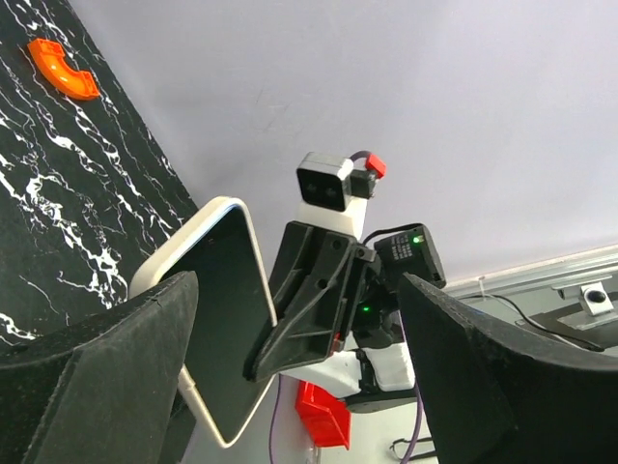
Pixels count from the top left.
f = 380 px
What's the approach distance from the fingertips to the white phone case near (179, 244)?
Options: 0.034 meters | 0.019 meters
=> 0.019 meters
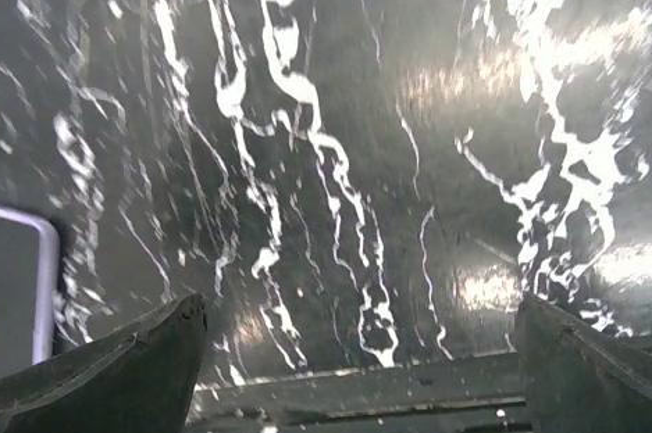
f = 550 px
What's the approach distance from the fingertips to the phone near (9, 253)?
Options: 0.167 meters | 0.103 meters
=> 0.167 meters
